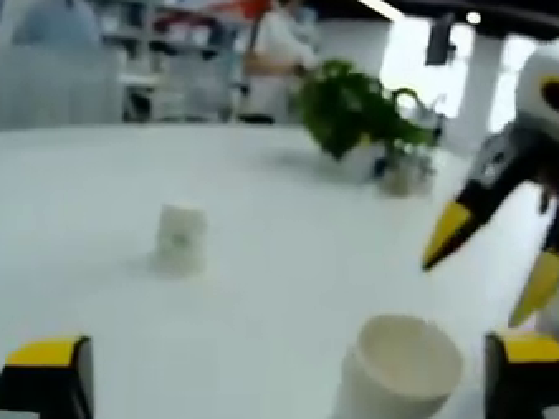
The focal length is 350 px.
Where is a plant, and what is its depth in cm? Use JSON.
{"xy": [348, 108], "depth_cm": 79.9}
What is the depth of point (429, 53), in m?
2.176
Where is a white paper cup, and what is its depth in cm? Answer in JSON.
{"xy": [182, 224], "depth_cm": 37.3}
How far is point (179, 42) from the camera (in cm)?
487.7
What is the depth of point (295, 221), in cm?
60.5
